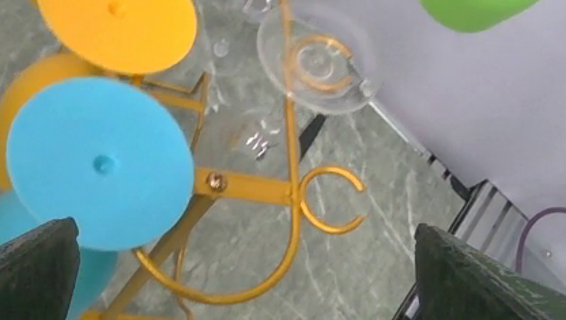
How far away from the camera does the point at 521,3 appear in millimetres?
371

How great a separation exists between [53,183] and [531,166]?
2.360 feet

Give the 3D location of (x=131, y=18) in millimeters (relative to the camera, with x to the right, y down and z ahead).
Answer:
(-71, -66, 274)

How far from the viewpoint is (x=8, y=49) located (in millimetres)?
607

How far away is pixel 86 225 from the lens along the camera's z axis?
0.22 metres

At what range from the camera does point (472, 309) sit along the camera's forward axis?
0.11 metres

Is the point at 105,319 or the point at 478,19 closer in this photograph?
the point at 478,19

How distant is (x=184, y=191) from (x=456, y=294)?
0.488 feet

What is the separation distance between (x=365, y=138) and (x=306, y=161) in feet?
0.35

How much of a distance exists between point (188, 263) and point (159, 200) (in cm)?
37.0

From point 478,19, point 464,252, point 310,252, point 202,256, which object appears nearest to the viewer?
point 464,252

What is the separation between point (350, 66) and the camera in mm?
314

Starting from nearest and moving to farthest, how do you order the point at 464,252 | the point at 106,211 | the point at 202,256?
the point at 464,252 < the point at 106,211 < the point at 202,256

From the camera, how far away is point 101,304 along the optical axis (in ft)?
1.75

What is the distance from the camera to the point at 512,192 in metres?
0.84

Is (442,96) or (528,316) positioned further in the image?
(442,96)

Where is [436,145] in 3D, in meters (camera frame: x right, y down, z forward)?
(0.224, -0.022, 0.868)

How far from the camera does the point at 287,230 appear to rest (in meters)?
0.67

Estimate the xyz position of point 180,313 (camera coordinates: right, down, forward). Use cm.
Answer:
(-10.0, 14.9, 56.7)

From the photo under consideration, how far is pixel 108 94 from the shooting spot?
245 mm

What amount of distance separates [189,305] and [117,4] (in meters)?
0.37

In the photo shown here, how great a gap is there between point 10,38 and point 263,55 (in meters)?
0.43

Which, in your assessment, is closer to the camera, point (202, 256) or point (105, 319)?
point (105, 319)
